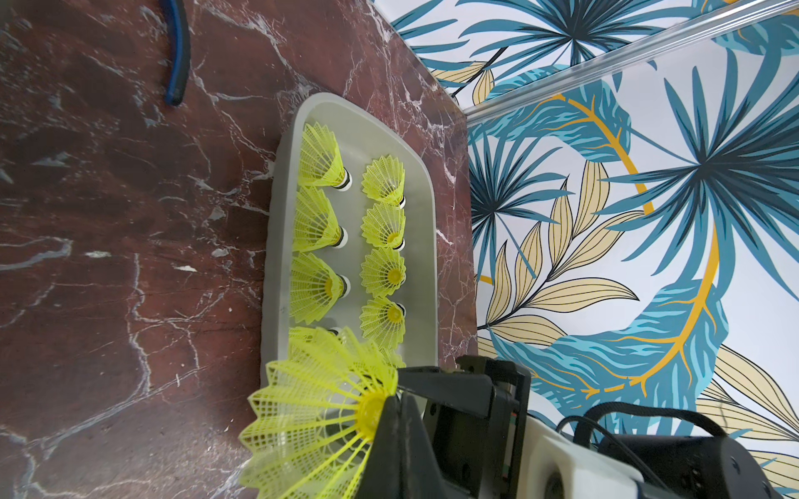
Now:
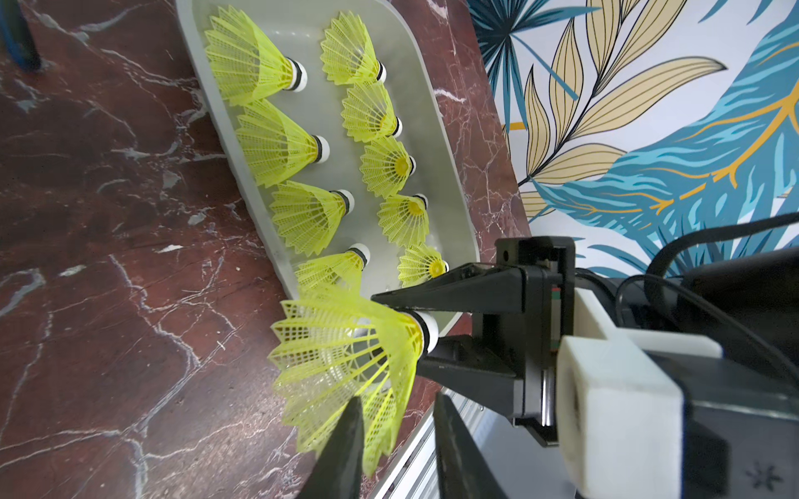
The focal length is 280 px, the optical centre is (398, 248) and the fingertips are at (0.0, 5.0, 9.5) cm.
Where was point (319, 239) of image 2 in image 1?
[311, 310]
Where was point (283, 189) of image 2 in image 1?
[301, 257]
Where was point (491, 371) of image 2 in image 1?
[449, 482]
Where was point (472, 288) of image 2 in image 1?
[449, 381]
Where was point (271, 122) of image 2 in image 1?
[313, 204]
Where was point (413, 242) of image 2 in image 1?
[383, 345]
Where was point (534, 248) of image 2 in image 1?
[497, 370]
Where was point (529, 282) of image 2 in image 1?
[496, 394]
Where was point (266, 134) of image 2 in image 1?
[305, 210]
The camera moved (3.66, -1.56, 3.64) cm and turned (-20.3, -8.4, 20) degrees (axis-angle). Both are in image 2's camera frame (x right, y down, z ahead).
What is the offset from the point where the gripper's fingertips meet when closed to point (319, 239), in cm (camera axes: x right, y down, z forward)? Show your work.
Same point in image 1: (311, 310)
Lens distortion: small
Corrected for the turn = (311, 310) rotated by (20.3, 8.4, -20) degrees = (364, 229)
Disparity in x = 364 - 319 = 45 px
Pixels from centre = 364 - 398 = -34 px
Depth = (focal length × move right - pixels from centre × move ahead) / disparity = (280 × 3.66 - (-34) × 3.64) / 45 = (1024.8 - (-123.76)) / 45 = 1148.56 / 45 = 25.5 cm
Right of the camera = (x - centre x) × depth / focal length = (319 - 398) × 25.5 / 280 = -7.2 cm
Down from the camera = (y - centre y) × depth / focal length = (239 - 248) × 25.5 / 280 = -0.8 cm
From the fingertips = (right, down, depth) - fingertips = (-7.2, -0.8, 25.5) - (0.0, 5.0, 9.5) = (-7.2, -5.8, 16.0) cm
Between the fingers? no
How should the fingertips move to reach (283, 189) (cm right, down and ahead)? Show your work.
Same point in image 1: (301, 257)
Lens distortion: small
Corrected for the turn = (301, 257) rotated by (20.3, 8.4, -20) degrees = (334, 184)
Disparity in x = 334 - 283 = 51 px
Pixels from centre = 334 - 398 = -64 px
Depth = (focal length × move right - pixels from centre × move ahead) / disparity = (280 × 3.66 - (-64) × 3.64) / 51 = (1024.8 - (-232.96)) / 51 = 1257.76 / 51 = 24.7 cm
Right of the camera ≈ -10.2 cm
Down from the camera ≈ -4.8 cm
From the fingertips = (right, down, depth) - fingertips = (-10.2, -4.8, 24.7) - (0.0, 5.0, 9.5) = (-10.2, -9.8, 15.2) cm
Between the fingers? no
